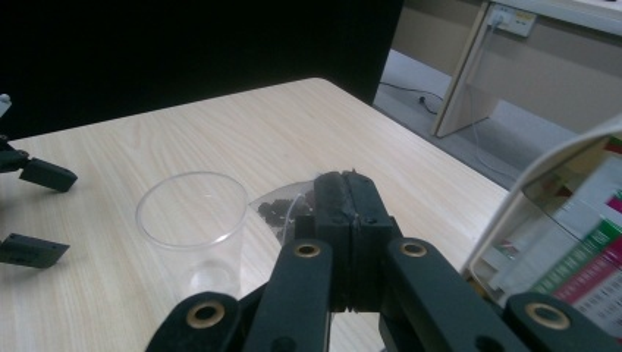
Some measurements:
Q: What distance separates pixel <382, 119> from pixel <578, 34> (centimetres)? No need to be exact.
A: 113cm
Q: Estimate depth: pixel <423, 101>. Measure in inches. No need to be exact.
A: 79in
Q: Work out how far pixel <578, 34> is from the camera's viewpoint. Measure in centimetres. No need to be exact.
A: 114cm
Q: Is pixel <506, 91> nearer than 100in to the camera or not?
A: Yep
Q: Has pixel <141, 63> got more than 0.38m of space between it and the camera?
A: Yep
